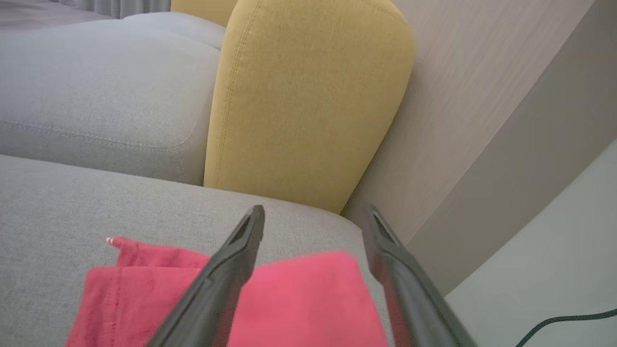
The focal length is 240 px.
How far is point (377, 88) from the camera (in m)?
0.373
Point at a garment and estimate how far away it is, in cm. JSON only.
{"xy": [127, 297], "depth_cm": 15.8}
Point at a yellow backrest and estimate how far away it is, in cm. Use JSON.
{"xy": [314, 73], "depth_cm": 33.9}
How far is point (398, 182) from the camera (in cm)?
42.4
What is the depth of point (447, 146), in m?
0.347
